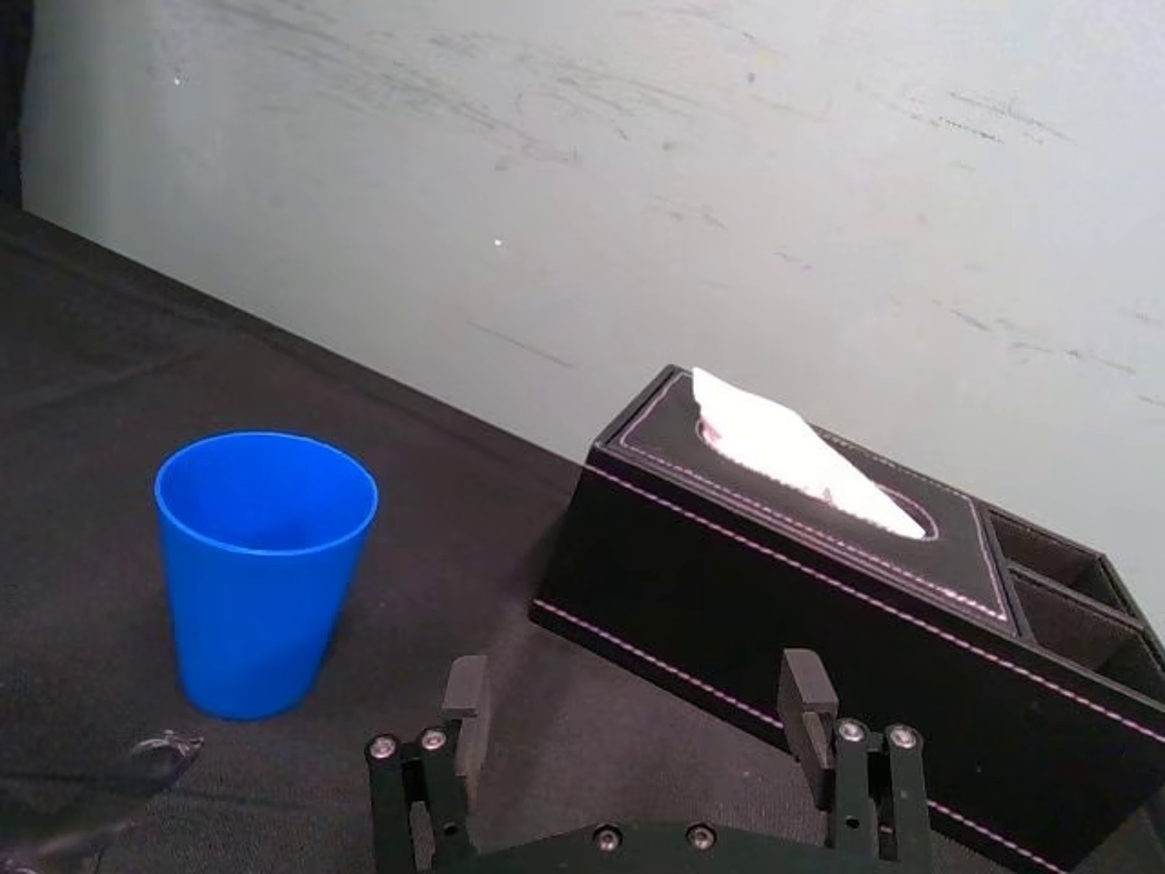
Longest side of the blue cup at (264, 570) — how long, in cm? 9.5 centimetres
